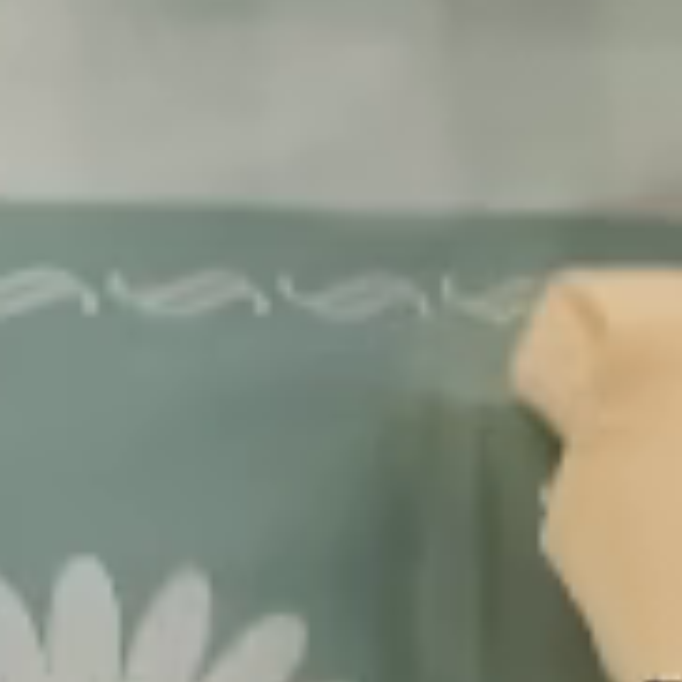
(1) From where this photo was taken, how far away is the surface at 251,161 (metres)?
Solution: approximately 0.358m
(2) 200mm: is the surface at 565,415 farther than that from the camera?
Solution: yep
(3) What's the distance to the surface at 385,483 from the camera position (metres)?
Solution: approximately 0.358m
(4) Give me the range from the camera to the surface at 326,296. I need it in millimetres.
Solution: approximately 359mm
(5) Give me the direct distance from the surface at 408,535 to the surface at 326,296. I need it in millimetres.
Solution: approximately 51mm
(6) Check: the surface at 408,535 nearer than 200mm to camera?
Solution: nope
